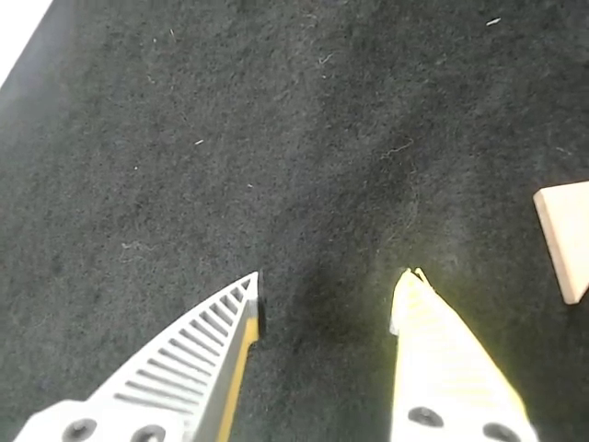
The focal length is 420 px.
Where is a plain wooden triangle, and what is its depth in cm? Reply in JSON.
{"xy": [564, 239], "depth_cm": 12.1}
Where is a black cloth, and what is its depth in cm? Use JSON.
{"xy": [276, 110], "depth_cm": 15.2}
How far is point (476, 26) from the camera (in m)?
0.147
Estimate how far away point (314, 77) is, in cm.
15.2
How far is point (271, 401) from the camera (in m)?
0.137
